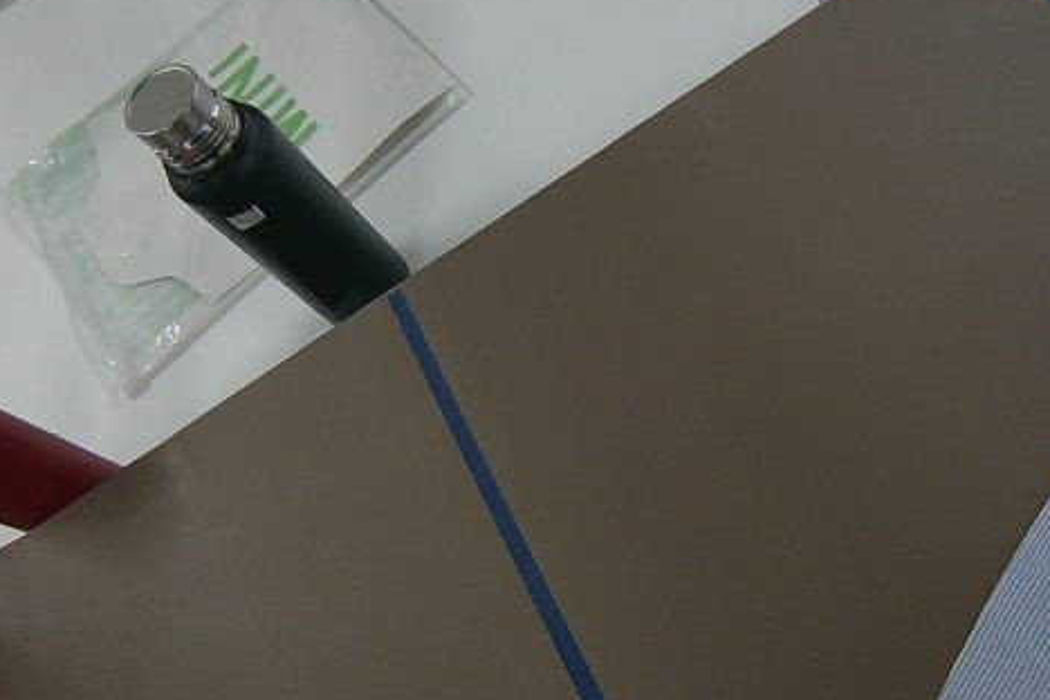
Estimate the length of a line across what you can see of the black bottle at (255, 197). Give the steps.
True size ≈ 7.0 cm
Edge pixels: (221, 232), (302, 152)
Apparent size = √((302 − 221)² + (232 − 152)²) = 114 px
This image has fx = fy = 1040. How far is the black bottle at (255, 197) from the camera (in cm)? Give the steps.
Depth = focal length × true size / apparent size = 1040 × 7.0 / 114 = 63.9 cm
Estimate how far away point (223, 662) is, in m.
0.567
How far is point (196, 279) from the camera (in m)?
0.831
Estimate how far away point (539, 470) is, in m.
0.552
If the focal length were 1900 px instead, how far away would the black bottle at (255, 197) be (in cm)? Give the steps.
Depth = focal length × true size / apparent size = 1900 × 7.0 / 114 = 116.7 cm
